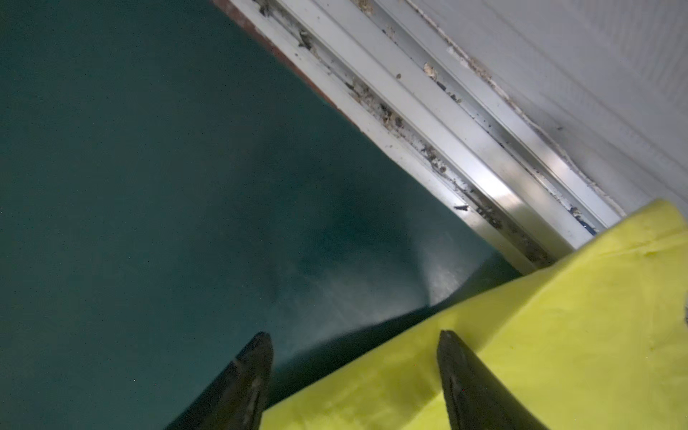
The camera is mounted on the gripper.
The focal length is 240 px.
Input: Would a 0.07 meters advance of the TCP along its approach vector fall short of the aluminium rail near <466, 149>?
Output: No
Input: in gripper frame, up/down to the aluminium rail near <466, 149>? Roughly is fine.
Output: 0.06 meters up
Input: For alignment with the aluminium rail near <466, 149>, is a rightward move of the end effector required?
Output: Yes
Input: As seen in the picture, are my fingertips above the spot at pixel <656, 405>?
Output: Yes
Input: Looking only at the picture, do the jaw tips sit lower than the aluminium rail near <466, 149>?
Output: Yes
